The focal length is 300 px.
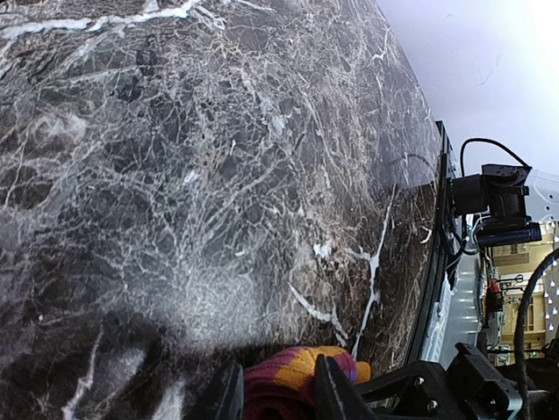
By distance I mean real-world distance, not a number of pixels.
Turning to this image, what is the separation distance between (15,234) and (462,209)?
52.4cm

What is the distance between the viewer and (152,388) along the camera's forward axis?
93 mm

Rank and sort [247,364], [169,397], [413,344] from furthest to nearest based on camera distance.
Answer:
[413,344] → [247,364] → [169,397]

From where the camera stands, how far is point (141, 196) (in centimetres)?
10.5

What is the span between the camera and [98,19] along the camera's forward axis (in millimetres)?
95

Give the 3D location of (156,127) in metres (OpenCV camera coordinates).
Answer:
(-0.050, -0.034, 0.113)

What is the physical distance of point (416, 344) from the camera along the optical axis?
284mm

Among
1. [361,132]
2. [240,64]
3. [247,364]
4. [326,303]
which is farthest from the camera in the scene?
[361,132]

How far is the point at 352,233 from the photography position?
0.21 meters

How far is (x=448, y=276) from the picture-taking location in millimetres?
411

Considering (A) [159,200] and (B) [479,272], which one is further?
(B) [479,272]

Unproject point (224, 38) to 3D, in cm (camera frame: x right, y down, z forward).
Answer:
(-3.0, -9.6, 14.7)

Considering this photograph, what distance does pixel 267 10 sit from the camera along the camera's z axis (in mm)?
181

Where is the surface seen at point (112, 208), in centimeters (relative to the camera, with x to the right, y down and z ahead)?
(-5.9, -0.1, 9.6)

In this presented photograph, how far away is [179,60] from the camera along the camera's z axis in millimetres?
124

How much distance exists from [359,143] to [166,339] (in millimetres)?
204

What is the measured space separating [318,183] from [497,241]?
755 mm

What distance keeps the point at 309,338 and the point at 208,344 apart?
0.221 ft

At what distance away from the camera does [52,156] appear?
81 millimetres

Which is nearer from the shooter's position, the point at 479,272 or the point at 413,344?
the point at 413,344

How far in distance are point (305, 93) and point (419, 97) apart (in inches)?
14.10

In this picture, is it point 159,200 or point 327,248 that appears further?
point 327,248

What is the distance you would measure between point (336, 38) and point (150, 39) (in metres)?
0.20
